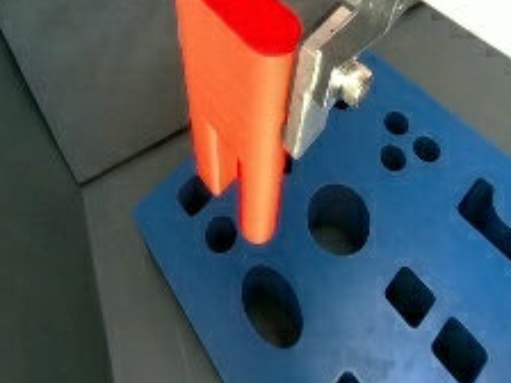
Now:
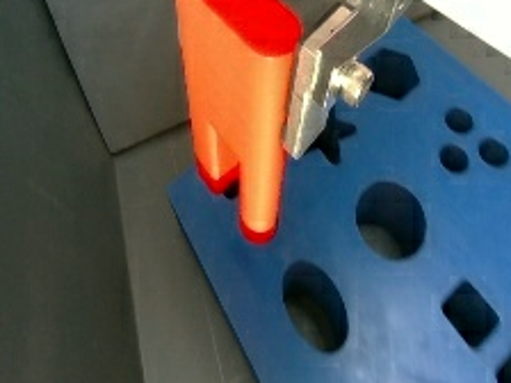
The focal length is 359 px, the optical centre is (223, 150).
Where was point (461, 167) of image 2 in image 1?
[400, 165]
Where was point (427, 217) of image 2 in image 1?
[371, 214]
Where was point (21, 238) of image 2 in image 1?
out of view
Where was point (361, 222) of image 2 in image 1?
[312, 224]
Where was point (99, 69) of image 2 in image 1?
[63, 103]
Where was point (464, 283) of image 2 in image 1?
[404, 269]
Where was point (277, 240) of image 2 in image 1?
[236, 249]
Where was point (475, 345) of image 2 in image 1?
[415, 325]
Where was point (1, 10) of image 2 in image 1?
out of view
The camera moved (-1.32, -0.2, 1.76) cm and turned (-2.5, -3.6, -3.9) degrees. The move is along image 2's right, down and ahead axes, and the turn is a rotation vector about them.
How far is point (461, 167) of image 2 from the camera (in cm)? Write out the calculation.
Same point in image 1: (400, 165)
Lens distortion: small
Corrected for the turn = (400, 165) rotated by (2.5, 3.6, 3.9) degrees = (428, 163)
Parallax in x = 428 - 461 = -33 px
Pixels from centre = 428 - 223 = 205 px
Depth = (focal length * move right - pixels from centre * move ahead) / parallax = (359 * (-1.32) - 205 * 1.76) / (-33) = (-473.88 - 360.8) / (-33) = -834.68 / (-33) = 25.3 cm
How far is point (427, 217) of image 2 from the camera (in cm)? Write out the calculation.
Same point in image 1: (371, 214)
Lens distortion: small, but non-square pixels can throw off triangulation
Depth ~ 22.4 cm
